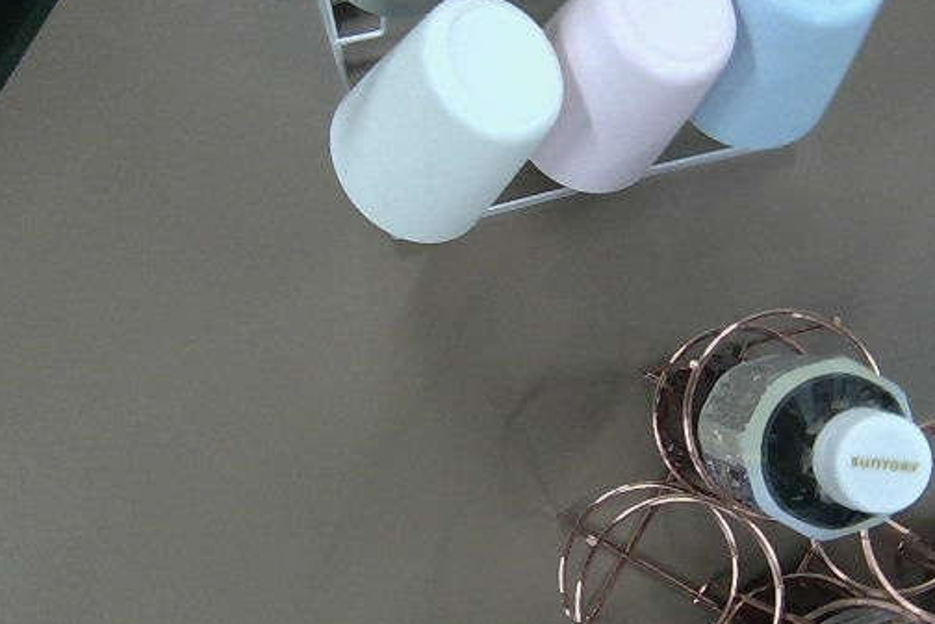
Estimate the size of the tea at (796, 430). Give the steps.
Real size: about 9.4 cm
Opposite edges: (708, 387), (921, 493)
Size in the image = sqrt((921 - 708)^2 + (493 - 387)^2) = 238 px
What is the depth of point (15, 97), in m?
0.431
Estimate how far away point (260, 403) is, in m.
0.437
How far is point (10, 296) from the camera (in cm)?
42.9
